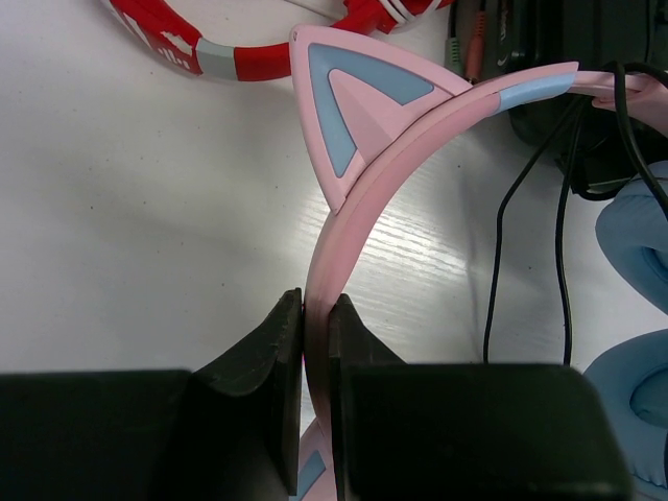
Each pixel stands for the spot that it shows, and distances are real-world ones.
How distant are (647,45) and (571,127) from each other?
0.035 m

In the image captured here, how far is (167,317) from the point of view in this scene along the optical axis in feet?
0.648

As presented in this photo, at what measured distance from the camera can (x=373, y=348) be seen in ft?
0.300

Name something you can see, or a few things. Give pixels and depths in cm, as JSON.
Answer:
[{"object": "smooth pink plastic headband", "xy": [350, 214], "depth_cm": 11.8}]

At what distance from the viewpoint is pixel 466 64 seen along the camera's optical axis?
205mm

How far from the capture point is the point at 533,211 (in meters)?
0.229

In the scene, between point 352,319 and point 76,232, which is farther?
point 76,232

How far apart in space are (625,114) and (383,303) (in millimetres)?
134

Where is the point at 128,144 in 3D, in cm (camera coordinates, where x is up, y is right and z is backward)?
(4.8, -9.5, -18.5)

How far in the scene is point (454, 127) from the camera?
117 mm

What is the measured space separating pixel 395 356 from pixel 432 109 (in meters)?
0.072

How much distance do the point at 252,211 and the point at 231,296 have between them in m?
0.044

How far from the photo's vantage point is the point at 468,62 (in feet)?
0.668

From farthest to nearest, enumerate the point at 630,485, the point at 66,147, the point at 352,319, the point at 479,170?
the point at 479,170
the point at 66,147
the point at 352,319
the point at 630,485

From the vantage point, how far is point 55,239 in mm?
184

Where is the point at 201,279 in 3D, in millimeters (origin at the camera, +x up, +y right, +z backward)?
(-14, -66, -199)

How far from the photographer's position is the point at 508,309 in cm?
23.4

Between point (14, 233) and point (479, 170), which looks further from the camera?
point (479, 170)
